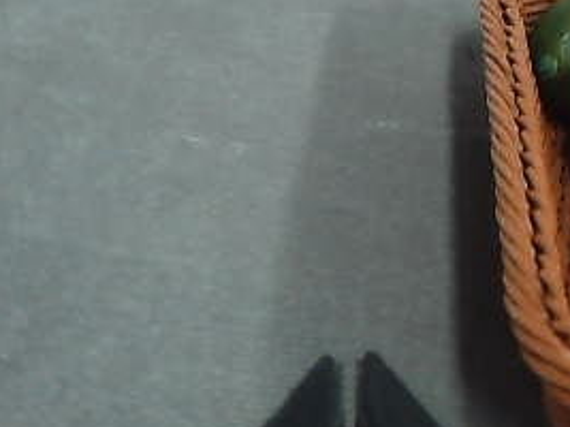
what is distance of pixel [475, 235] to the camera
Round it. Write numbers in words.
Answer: thirty-five centimetres
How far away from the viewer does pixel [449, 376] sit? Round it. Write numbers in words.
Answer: twenty-nine centimetres
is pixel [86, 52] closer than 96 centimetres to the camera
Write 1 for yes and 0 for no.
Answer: 1
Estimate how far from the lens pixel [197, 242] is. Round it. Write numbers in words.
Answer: thirty-three centimetres
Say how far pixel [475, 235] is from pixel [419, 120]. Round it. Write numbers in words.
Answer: eight centimetres
